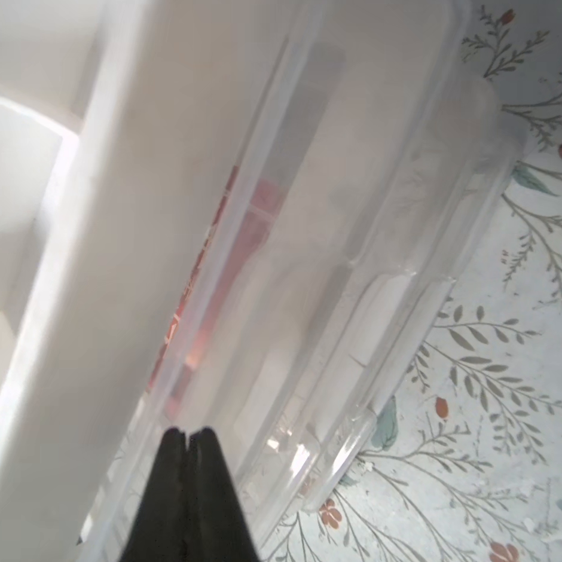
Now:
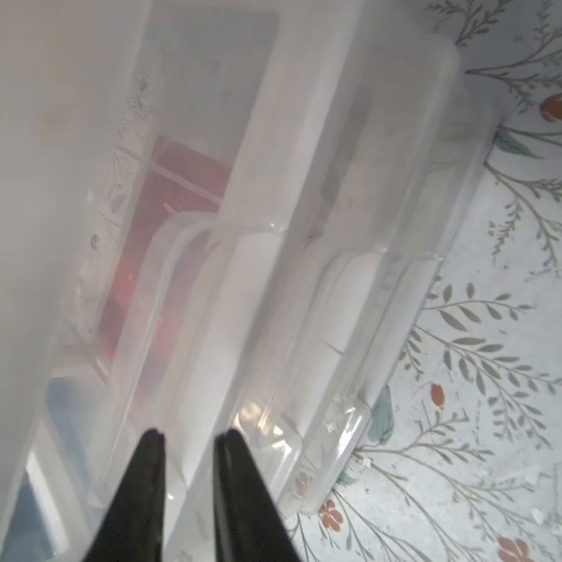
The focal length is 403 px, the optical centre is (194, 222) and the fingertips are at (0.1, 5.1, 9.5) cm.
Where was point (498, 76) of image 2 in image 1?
[521, 113]
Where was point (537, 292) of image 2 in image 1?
[543, 319]
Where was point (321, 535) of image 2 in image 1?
[319, 532]
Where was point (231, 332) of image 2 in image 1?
[285, 350]
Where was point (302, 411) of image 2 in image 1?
[322, 419]
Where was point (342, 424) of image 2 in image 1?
[347, 430]
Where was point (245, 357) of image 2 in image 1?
[292, 372]
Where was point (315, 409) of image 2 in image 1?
[334, 417]
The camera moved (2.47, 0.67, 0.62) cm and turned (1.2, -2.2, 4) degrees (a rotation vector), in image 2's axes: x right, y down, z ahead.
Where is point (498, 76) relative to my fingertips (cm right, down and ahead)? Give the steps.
In image 1: (521, 113)
Lens distortion: small
With the camera's turn undone = (521, 113) rotated by (-1.2, 2.2, -4) degrees = (537, 95)
Parallax in x = 537 − 498 = 39 px
Pixels from centre = 537 − 194 = 343 px
Depth = (focal length × move right − pixels from centre × move ahead) ÷ parallax = (403 × 2.47 − 343 × 0.62) ÷ 39 = (995.41 − 212.66) ÷ 39 = 782.75 ÷ 39 = 20.1 cm
Right of the camera ≈ 15.3 cm
Down from the camera ≈ -6.8 cm
From the fingertips = (right, down, depth) − fingertips = (15.3, -6.8, 20.1) − (0.1, 5.1, 9.5) = (15.2, -11.9, 10.6) cm
Would closing now pinch that exact spot? no
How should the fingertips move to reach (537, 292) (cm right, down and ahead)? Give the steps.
In image 1: (543, 319)
Lens distortion: small
With the camera's turn undone = (543, 319) rotated by (-1.2, 2.2, -4) degrees = (579, 305)
Parallax in x = 579 − 537 = 42 px
Pixels from centre = 579 − 194 = 385 px
Depth = (focal length × move right − pixels from centre × move ahead) ÷ parallax = (403 × 2.47 − 385 × 0.62) ÷ 42 = (995.41 − 238.7) ÷ 42 = 756.71 ÷ 42 = 18.0 cm
Right of the camera ≈ 15.4 cm
Down from the camera ≈ 2.9 cm
From the fingertips = (right, down, depth) − fingertips = (15.4, 2.9, 18.0) − (0.1, 5.1, 9.5) = (15.3, -2.2, 8.5) cm
Would closing now pinch that exact spot? no
